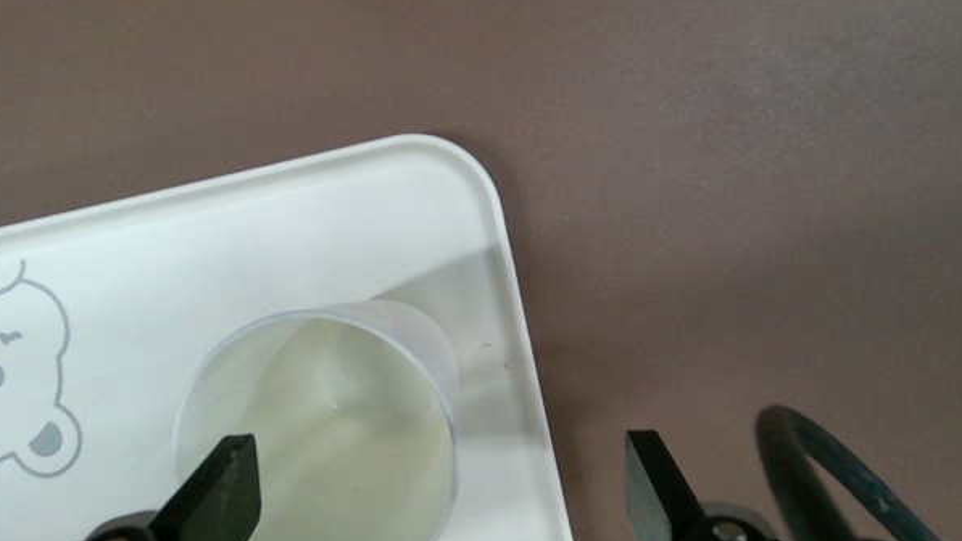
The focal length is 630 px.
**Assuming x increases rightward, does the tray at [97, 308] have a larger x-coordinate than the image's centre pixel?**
no

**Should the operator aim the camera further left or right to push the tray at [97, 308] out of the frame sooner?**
right

